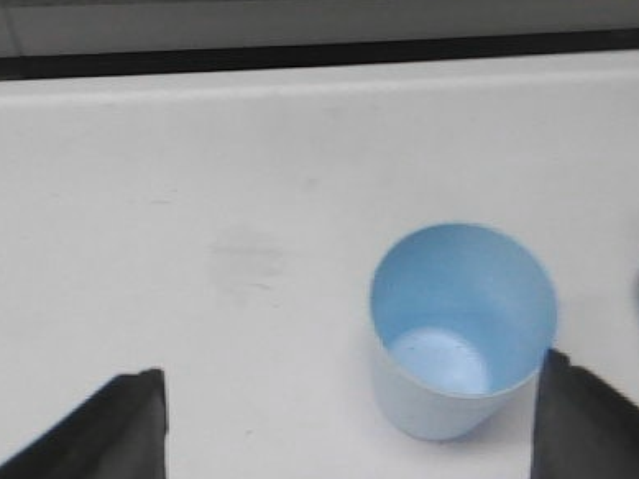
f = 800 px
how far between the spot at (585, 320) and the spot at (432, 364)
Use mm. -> 81 millimetres.
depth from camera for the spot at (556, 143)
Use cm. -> 45.7 centimetres.
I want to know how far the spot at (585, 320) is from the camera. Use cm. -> 39.9 centimetres.
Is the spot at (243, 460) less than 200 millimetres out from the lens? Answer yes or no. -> No.
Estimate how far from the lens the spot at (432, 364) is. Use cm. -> 38.7 centimetres.
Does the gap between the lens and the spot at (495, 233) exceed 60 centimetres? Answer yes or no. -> No.
